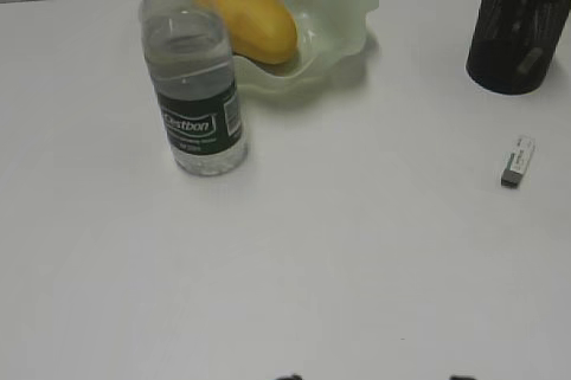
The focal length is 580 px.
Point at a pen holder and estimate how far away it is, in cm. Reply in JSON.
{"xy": [517, 34], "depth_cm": 53.5}
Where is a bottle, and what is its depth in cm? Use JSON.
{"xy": [185, 38], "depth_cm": 38.9}
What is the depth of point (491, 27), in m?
0.547
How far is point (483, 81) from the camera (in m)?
0.591
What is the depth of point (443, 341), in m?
0.411
